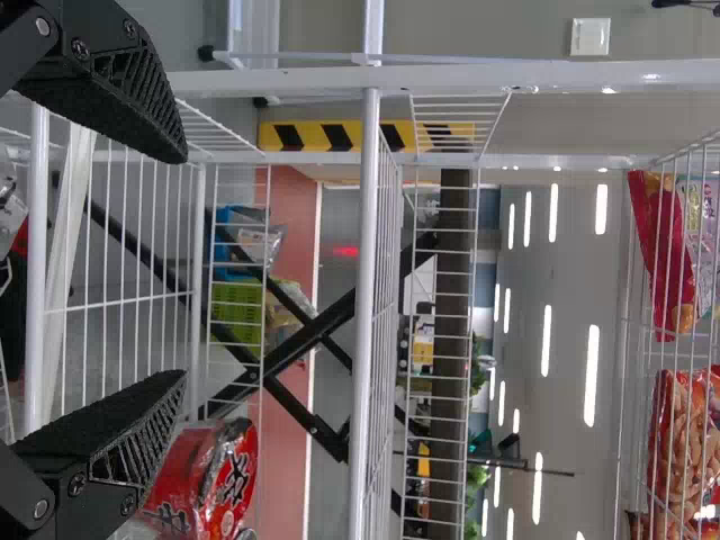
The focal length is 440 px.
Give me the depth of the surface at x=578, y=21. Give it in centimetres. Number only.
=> 144.1
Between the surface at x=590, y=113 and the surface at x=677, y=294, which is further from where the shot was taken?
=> surface at x=590, y=113
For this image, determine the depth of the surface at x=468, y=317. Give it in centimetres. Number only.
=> 54.3
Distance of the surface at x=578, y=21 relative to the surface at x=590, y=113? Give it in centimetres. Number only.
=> 30.1
